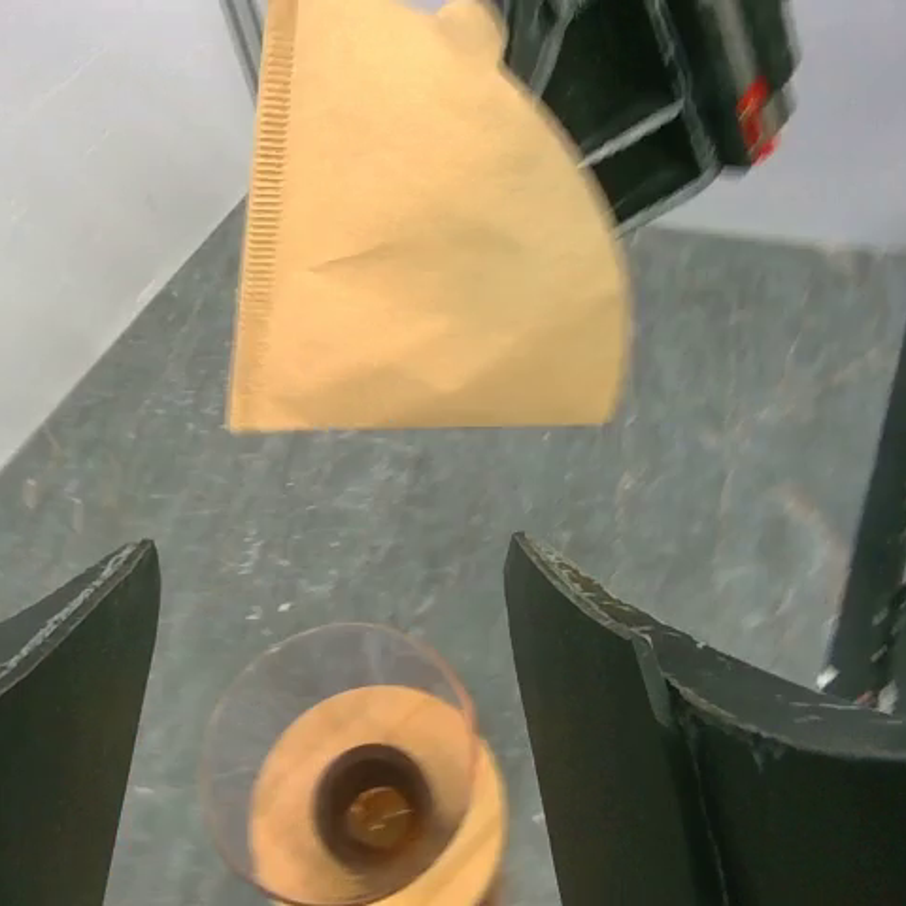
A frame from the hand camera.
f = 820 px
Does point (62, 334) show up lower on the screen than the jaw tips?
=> no
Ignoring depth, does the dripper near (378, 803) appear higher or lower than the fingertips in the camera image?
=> lower
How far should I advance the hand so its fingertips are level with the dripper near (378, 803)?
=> 3.6cm
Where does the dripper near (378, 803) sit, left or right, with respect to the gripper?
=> right
